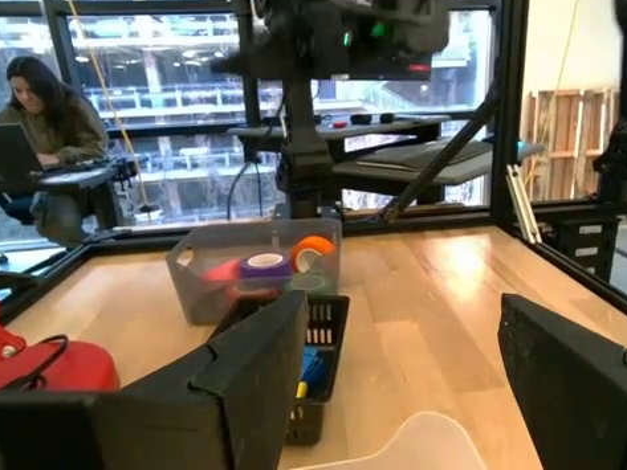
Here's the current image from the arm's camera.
how far the purple roll seen at (264,265) from gripper fingers
Report lengths in cm. Reply in plain English.
=> Close to 42.5 centimetres.
gap between jaw tips and the black basket seen at (328,306)? Report lengths in cm. Reply in plain English.
=> 32.5 centimetres.
